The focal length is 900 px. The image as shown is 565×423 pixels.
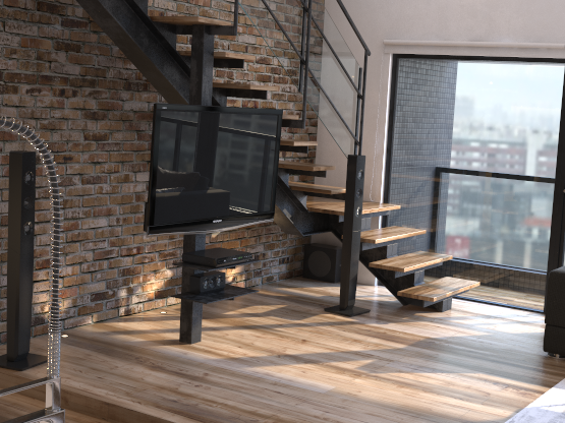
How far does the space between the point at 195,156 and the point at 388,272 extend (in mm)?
2508

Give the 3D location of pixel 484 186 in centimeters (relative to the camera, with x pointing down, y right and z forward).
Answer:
(-21, 167, 736)

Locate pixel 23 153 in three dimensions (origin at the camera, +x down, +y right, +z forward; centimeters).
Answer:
(-32, -141, 509)

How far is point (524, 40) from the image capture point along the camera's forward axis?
701cm

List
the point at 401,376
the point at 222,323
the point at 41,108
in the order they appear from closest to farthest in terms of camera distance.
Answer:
the point at 401,376 → the point at 41,108 → the point at 222,323

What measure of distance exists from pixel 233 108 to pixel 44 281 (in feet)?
5.32

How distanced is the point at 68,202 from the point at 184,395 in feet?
5.66

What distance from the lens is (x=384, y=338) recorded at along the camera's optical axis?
6.16 metres

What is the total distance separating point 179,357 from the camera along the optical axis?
5.52 metres

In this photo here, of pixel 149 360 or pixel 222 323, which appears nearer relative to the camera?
pixel 149 360

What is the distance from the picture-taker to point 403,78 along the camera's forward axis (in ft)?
25.4

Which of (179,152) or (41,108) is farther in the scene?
(41,108)

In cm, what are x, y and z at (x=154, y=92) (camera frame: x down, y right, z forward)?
(-84, -89, 644)

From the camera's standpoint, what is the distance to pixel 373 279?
7960 millimetres

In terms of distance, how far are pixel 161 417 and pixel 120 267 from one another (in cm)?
205

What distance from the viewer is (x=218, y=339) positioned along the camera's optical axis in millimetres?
5967

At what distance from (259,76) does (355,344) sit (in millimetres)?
2532

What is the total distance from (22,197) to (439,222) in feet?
12.2

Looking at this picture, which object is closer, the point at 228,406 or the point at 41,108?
the point at 228,406

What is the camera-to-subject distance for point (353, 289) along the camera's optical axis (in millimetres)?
6867

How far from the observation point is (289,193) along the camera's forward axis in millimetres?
7064

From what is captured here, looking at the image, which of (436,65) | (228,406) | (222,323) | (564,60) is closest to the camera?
(228,406)

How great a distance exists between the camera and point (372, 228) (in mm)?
7932
